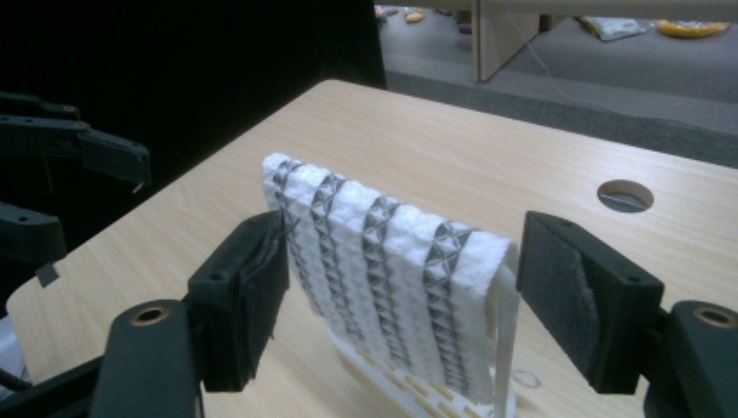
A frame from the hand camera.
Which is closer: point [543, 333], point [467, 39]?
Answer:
Point [543, 333].
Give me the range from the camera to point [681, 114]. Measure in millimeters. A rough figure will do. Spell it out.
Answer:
One thousand three hundred seventy-eight millimetres.
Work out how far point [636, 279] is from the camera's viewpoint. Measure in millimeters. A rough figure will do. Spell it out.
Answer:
Sixty-six millimetres.
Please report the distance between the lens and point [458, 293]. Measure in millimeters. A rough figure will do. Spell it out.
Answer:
One hundred forty millimetres.
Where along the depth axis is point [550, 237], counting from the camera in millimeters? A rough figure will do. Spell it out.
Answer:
Eighty-four millimetres.
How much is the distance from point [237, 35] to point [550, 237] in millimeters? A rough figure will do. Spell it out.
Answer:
One thousand three hundred seventy-five millimetres.
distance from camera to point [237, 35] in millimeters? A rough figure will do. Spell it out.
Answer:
One thousand two hundred forty millimetres.
